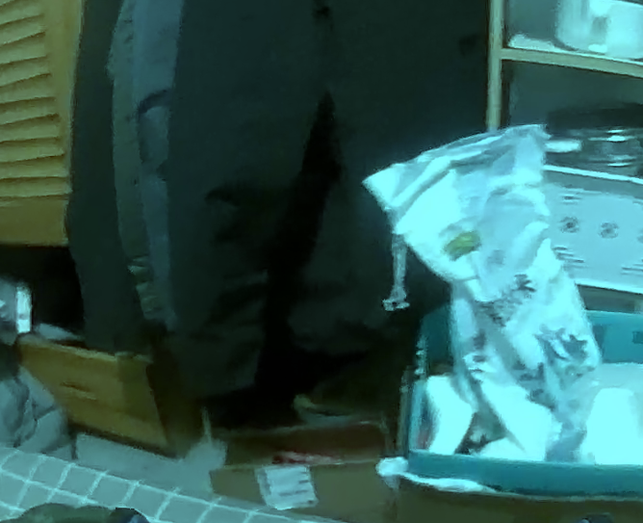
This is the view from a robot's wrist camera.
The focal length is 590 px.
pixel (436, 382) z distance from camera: 69.2 cm
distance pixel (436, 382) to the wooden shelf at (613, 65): 47.5 cm
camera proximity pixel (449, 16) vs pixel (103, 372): pixel (449, 16)
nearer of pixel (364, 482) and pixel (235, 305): pixel (235, 305)
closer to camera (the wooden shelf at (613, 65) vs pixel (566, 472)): pixel (566, 472)
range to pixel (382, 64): 63.5 cm
